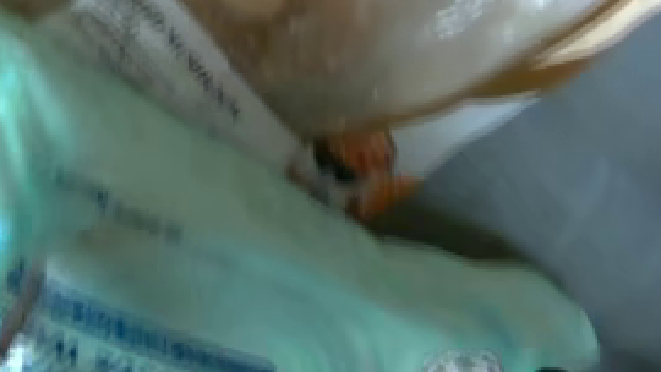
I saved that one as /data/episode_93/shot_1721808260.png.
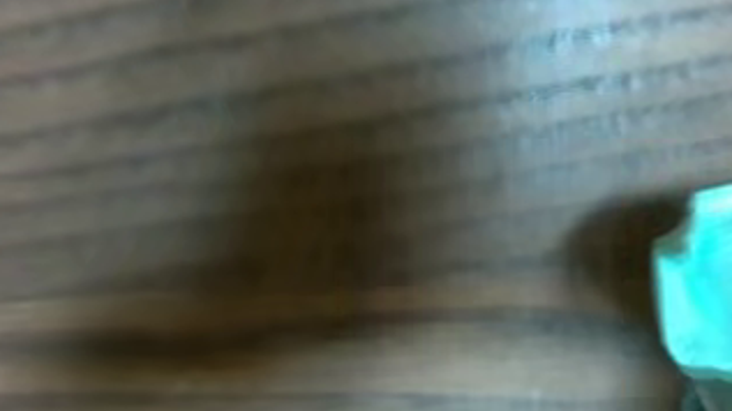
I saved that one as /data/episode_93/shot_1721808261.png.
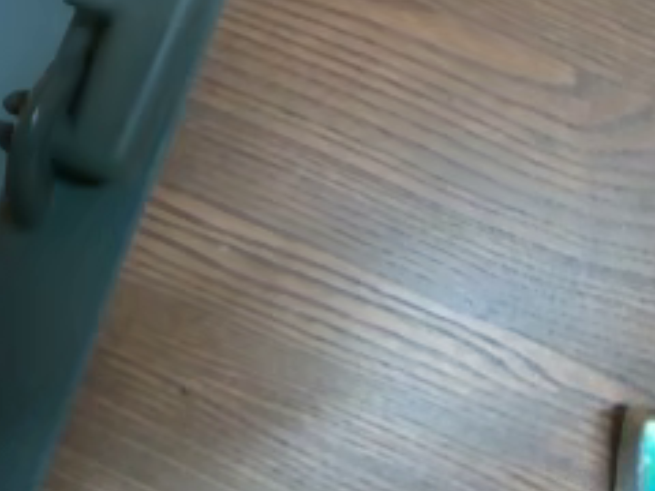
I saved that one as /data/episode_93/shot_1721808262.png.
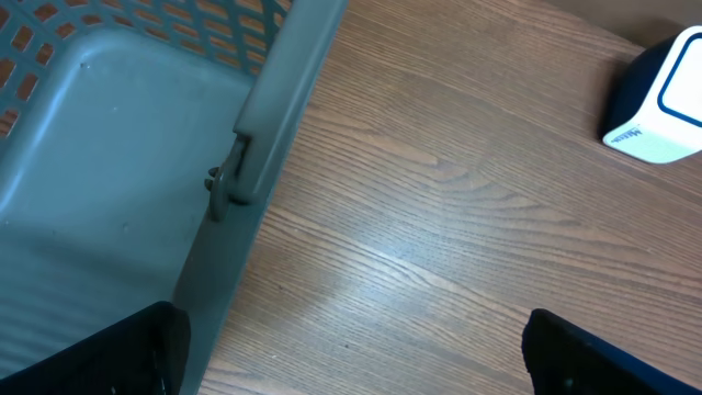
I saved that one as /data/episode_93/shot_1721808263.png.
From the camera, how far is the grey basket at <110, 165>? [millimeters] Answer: Its depth is about 358 millimetres.
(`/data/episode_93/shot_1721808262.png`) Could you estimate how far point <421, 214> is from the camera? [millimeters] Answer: It's roughly 387 millimetres from the lens.
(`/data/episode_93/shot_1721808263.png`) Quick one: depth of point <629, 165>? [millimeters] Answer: I'd estimate 434 millimetres.
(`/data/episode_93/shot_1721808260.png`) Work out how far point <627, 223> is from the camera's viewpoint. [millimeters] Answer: I'd estimate 163 millimetres.
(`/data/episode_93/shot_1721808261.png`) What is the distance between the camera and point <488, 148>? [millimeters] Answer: Approximately 114 millimetres.
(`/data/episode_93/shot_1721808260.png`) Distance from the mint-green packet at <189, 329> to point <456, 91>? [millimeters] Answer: Best guess: 65 millimetres.
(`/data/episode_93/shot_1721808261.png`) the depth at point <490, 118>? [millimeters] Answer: Estimated at 113 millimetres.
